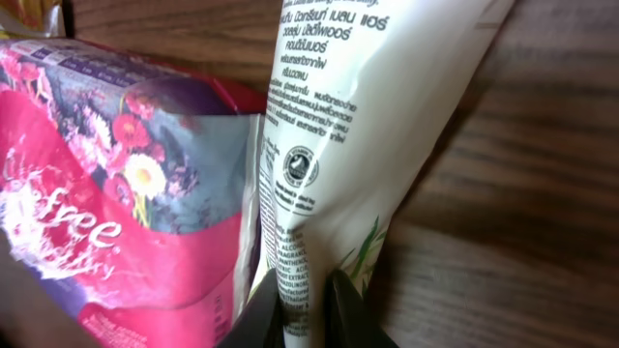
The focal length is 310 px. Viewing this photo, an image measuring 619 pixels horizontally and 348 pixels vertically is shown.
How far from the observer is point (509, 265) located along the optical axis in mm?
100

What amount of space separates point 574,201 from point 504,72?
0.138ft

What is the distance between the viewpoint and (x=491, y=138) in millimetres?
95

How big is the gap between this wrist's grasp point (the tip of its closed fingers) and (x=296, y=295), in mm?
16

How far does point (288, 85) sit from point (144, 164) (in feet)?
0.156

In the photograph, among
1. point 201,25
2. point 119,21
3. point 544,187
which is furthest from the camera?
point 119,21

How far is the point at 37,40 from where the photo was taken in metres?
0.124

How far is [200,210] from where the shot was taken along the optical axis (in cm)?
9.4

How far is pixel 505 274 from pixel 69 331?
1.196 ft

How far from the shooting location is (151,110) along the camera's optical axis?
0.084m

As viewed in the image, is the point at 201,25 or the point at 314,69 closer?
the point at 314,69

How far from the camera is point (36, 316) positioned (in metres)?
0.329

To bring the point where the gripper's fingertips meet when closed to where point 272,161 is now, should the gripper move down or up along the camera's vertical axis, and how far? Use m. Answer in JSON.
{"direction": "up", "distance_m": 0.038}

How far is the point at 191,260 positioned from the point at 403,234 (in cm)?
7.4

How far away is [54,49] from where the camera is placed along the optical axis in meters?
0.113

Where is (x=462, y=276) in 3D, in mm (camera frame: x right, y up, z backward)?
(54, -36, -108)

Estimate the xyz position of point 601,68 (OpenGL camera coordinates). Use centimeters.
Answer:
(7.6, 2.7, -8.1)

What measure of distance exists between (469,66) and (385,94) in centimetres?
3.4

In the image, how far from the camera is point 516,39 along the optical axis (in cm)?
8.8

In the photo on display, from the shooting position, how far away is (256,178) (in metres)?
0.108

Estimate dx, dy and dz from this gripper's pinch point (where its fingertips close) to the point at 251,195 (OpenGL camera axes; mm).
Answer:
(-19, 27, -13)

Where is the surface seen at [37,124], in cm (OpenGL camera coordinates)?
(-9.5, 1.7, -11.0)

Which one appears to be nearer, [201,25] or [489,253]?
[489,253]

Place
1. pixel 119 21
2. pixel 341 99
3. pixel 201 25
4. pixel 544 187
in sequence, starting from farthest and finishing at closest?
pixel 119 21 > pixel 201 25 > pixel 544 187 > pixel 341 99

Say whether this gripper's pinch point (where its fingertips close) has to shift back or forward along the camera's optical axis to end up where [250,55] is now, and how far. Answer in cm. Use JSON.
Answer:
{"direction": "forward", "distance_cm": 3.7}

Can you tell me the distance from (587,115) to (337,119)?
70 mm
